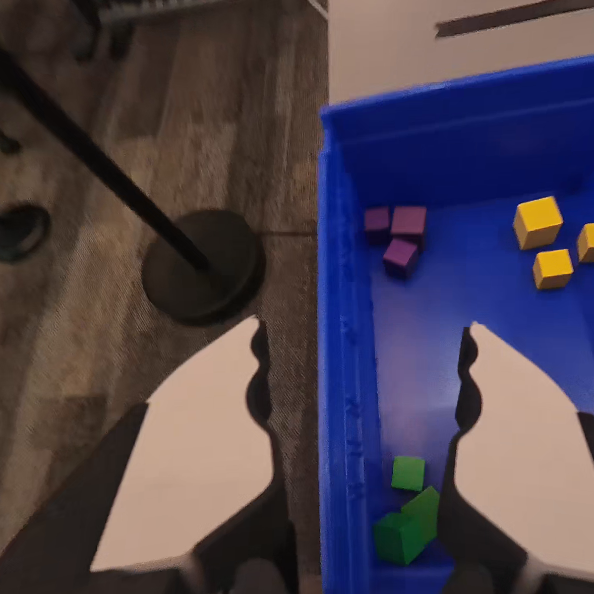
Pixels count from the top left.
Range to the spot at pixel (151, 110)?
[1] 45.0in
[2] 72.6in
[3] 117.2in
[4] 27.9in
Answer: 2
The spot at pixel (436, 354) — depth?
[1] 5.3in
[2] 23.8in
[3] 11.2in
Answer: 3
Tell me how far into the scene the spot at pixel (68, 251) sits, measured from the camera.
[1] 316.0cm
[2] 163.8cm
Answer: 2
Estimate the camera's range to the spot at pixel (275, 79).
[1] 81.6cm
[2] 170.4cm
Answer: 2
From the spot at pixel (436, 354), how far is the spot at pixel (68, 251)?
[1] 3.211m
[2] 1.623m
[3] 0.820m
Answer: 2
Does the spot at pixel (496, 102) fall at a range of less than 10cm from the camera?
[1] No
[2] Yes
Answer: 1
